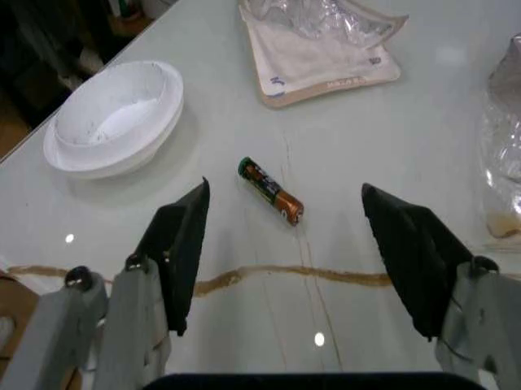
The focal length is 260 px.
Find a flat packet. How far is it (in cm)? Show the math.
Location: (321, 49)
Edges: (252, 54), (389, 54)
Size in pixels = 389 − 252 = 137 px
Physical size ≈ 10.8 cm
Distance = focal length × physical size / size in pixels = 260 × 10.8 / 137 = 20.5 cm
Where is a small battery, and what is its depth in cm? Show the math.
Location: (271, 190)
Edges: (241, 160), (300, 218)
Size in pixels = √((300 − 241)² + (218 − 160)²) = 83 px
Physical size ≈ 4.4 cm
Distance = focal length × physical size / size in pixels = 260 × 4.4 / 83 = 13.8 cm
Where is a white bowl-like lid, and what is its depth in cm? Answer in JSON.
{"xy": [114, 118], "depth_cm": 20.2}
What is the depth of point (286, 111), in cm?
18.4
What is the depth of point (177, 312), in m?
0.085
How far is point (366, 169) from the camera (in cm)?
14.9
